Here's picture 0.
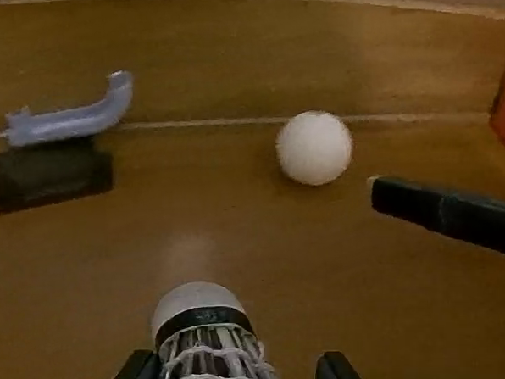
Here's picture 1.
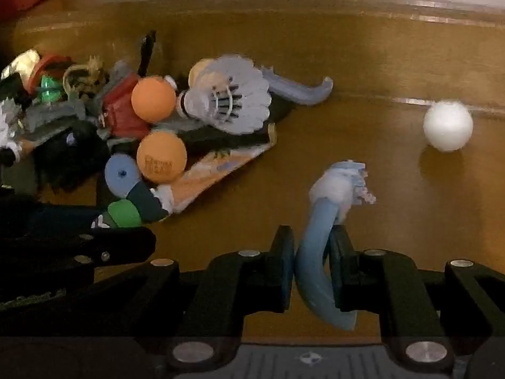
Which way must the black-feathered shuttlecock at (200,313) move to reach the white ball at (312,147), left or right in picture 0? right
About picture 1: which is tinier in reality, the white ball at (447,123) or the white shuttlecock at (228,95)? the white ball
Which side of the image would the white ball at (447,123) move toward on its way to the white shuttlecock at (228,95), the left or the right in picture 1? left
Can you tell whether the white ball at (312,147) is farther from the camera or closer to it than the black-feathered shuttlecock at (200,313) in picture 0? farther
